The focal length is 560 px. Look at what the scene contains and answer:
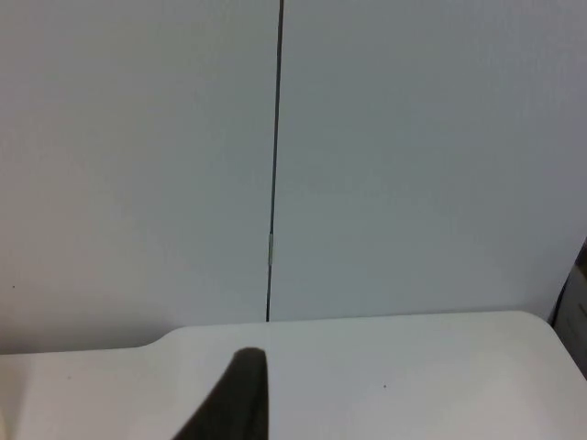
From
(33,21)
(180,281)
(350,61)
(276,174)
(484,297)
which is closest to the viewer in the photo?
(33,21)

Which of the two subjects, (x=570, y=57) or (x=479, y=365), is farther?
(x=479, y=365)

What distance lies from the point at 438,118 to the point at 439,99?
2.2 centimetres

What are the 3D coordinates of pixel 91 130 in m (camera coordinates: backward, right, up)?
(-0.537, -0.192, 0.101)

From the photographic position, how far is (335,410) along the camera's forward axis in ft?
2.072

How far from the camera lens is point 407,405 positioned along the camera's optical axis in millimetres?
643

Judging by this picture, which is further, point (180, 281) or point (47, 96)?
point (180, 281)

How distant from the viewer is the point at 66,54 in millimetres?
489

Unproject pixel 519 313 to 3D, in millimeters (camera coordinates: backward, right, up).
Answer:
(-783, 315, -109)

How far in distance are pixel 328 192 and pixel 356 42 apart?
6.53 inches

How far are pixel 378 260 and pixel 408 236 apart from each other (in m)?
0.049

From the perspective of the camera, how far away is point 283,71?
52.2cm

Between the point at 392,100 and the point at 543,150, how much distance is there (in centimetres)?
19.3

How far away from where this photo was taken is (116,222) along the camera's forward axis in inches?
23.87

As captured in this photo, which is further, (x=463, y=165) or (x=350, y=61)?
(x=463, y=165)

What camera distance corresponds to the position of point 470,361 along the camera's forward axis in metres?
0.704

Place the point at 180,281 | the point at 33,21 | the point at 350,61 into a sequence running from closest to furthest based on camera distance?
the point at 33,21 < the point at 350,61 < the point at 180,281

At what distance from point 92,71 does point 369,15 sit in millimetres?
251

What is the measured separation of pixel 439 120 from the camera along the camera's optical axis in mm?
579

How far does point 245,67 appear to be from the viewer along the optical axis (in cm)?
51.6

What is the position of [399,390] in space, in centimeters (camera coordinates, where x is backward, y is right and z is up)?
(-66.0, 12.6, -18.2)

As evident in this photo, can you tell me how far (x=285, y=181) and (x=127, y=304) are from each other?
0.257m

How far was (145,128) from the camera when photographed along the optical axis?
21.36 inches
